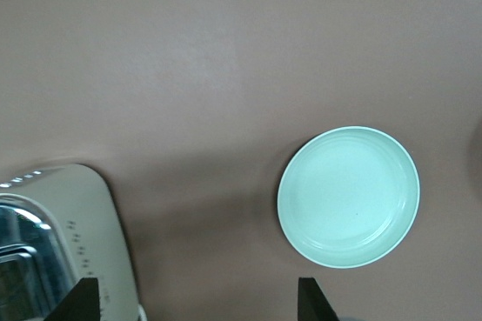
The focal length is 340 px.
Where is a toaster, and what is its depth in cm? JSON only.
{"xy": [22, 237], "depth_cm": 27.3}
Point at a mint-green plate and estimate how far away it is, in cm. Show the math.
Location: (349, 203)
Edges: (277, 197), (418, 197)
Span in the image = 418 - 277 = 141 px
Actual span: about 19.9 cm
Distance = focal length * actual span / span in the image = 340 * 19.9 / 141 = 48.0 cm
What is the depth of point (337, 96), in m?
0.46
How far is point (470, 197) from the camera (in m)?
0.49
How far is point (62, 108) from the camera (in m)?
0.43
